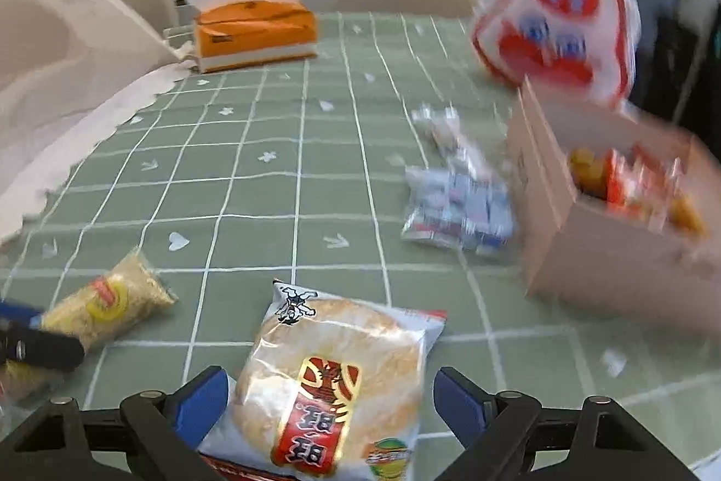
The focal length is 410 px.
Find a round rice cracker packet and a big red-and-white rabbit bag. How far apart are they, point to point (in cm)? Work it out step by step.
Round rice cracker packet: pixel (325, 397), depth ~ 15.7 cm
Big red-and-white rabbit bag: pixel (560, 20), depth ~ 35.3 cm
Offset across the image ~ 43.9 cm
Depth offset = 35.3 - 15.7 = 19.6 cm
Straight-line distance = sqrt(offset across the image**2 + depth offset**2) = sqrt(43.9**2 + 19.6**2) = 48.1 cm
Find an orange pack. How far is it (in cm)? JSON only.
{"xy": [234, 35], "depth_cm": 43.9}
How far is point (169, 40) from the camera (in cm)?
55.9
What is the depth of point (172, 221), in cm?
26.2
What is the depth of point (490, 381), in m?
0.184
